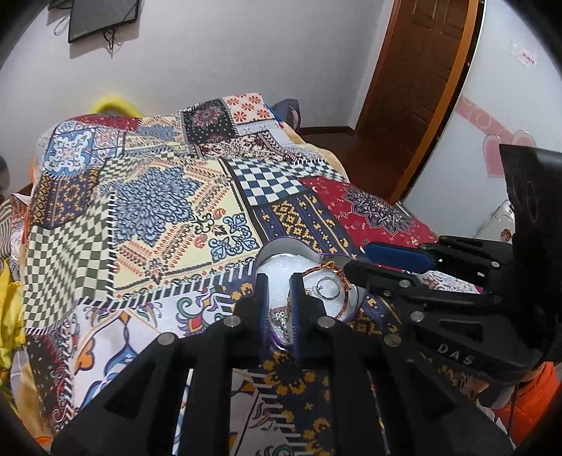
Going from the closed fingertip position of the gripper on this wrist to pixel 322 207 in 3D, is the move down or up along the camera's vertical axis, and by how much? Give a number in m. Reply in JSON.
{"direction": "up", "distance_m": 0.059}

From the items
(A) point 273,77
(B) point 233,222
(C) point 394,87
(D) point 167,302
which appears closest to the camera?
(D) point 167,302

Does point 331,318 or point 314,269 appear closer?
point 331,318

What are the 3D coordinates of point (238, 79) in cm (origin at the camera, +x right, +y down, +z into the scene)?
(-27.7, -94.0, 112.6)

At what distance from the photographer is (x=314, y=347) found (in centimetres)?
6.9

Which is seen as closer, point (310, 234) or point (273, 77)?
point (310, 234)

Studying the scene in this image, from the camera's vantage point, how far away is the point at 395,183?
1.542 metres

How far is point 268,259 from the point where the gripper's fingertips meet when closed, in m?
0.068

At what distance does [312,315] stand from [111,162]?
1.556 feet

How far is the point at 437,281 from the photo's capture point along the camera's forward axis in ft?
0.677

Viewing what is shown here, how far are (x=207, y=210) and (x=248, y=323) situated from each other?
0.186m

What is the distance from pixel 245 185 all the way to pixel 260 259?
128mm

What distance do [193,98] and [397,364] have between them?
1433 millimetres

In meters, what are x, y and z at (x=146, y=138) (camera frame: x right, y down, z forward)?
(-0.305, -0.198, 0.387)

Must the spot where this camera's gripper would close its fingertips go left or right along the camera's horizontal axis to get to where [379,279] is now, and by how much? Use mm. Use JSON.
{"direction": "right", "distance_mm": 60}

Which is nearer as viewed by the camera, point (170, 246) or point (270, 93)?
point (170, 246)

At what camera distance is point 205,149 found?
0.478 meters

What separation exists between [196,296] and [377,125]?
203.8 cm

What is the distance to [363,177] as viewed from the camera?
1.547m

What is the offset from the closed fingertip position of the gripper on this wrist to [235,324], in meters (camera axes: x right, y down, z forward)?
(-0.018, 0.003, -0.055)

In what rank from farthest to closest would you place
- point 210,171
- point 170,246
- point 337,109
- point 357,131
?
point 357,131
point 337,109
point 210,171
point 170,246

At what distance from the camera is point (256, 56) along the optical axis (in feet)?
3.455

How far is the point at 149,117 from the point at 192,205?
1.751 feet

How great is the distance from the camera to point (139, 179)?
255 millimetres

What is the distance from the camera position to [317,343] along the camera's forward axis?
71 millimetres

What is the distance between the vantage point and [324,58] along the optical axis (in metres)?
1.273

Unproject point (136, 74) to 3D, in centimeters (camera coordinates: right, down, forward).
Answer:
(-79.1, -82.5, 74.6)
